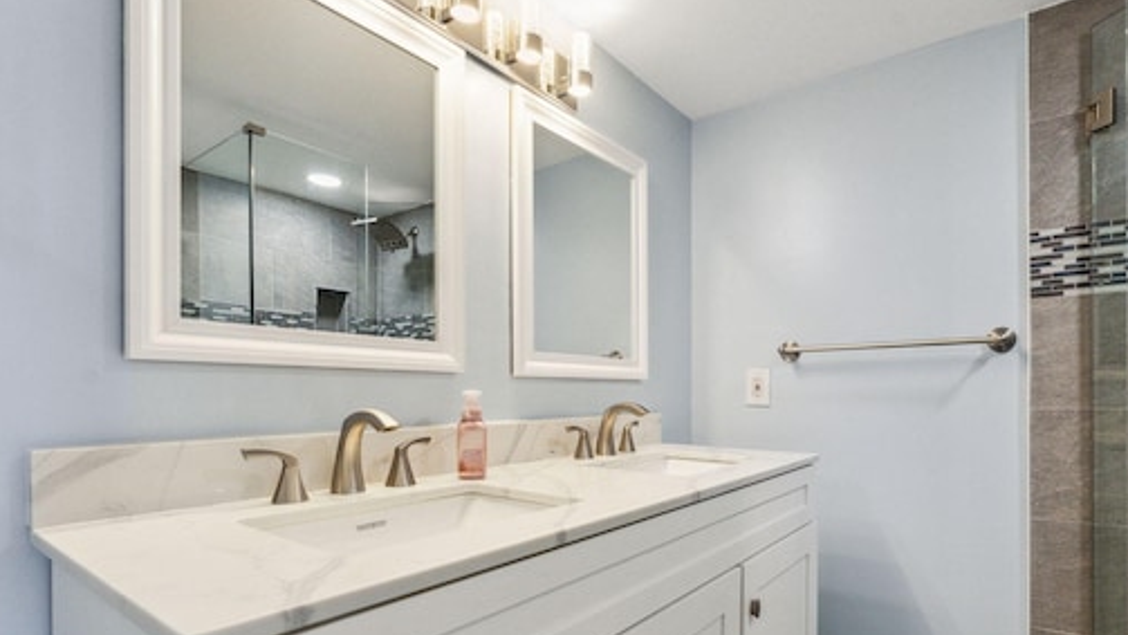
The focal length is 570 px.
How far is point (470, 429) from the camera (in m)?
1.15
